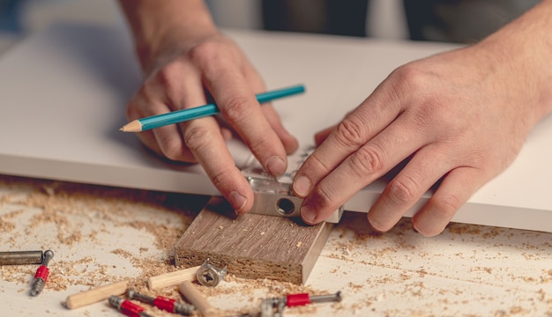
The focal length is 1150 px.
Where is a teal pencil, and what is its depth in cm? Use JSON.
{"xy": [200, 111], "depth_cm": 82.8}
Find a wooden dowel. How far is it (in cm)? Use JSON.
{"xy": [95, 295], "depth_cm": 73.4}
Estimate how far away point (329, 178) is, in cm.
76.6
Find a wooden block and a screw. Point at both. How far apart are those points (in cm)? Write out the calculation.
Wooden block: at (252, 243), depth ≈ 76.2 cm
Screw: at (41, 274), depth ≈ 75.7 cm
Difference in the image plane ≈ 14.0 cm
Depth difference = 76.2 − 75.7 = 0.5 cm
Total distance = √(difference in the image plane² + depth difference²) = √(14.0² + 0.5²) = 14.0 cm
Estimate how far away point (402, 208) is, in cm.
76.3
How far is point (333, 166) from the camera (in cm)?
77.7
